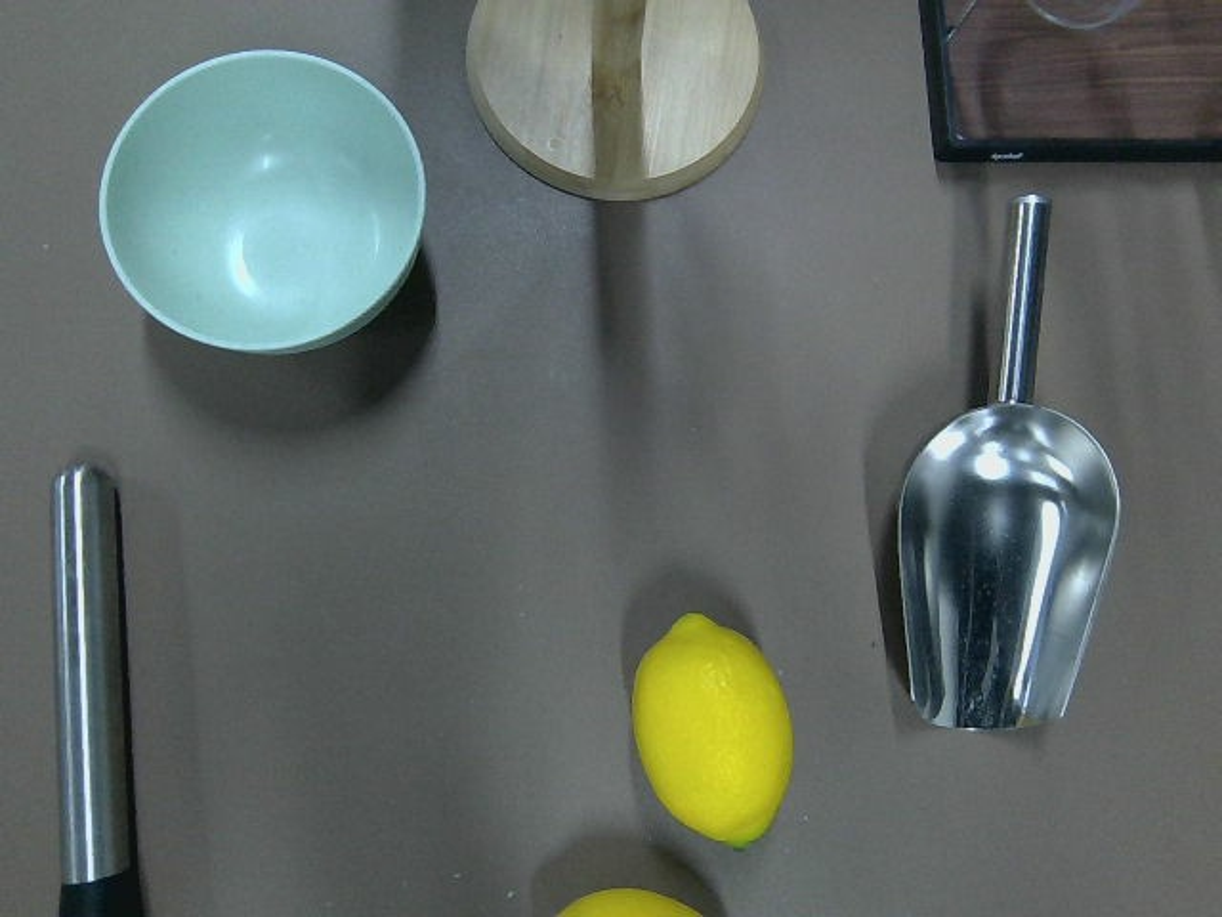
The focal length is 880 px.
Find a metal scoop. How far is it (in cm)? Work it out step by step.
Pixel: (1012, 497)
Edge pixels: (1009, 228), (1009, 726)
Span in pixels = 726 - 228 = 498 px
Actual span ~ 22.3 cm
Distance = focal length * actual span / span in pixels = 880 * 22.3 / 498 = 39.4 cm
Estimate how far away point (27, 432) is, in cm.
40.5
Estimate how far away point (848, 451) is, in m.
0.424
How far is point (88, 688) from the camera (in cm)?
36.8
